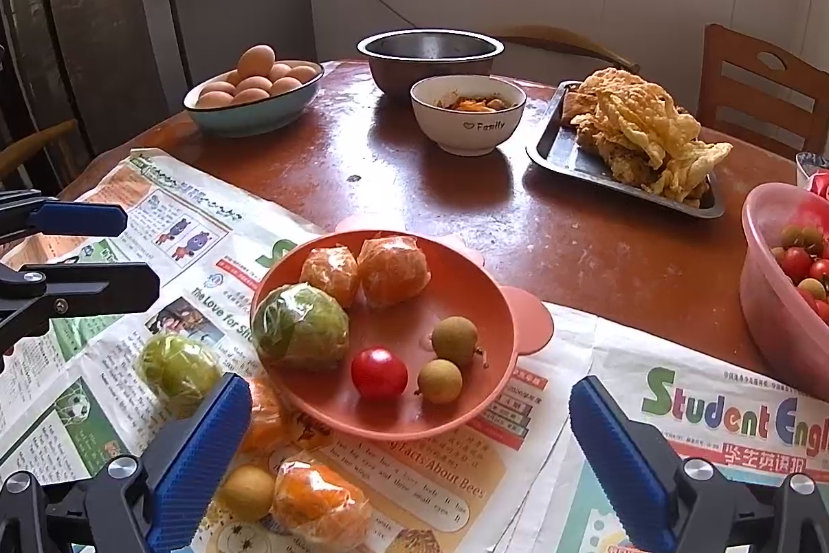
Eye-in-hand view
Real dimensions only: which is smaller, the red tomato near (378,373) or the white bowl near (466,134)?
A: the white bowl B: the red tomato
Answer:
B
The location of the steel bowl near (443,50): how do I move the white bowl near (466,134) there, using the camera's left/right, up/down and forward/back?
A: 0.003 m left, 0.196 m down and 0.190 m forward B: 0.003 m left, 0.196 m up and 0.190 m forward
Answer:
B
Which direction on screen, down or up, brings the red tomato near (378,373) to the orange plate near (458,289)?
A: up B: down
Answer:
A
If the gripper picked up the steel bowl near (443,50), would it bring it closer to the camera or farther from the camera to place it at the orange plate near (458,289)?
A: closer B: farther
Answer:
A
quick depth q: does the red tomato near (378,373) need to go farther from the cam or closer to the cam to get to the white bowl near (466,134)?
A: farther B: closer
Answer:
A
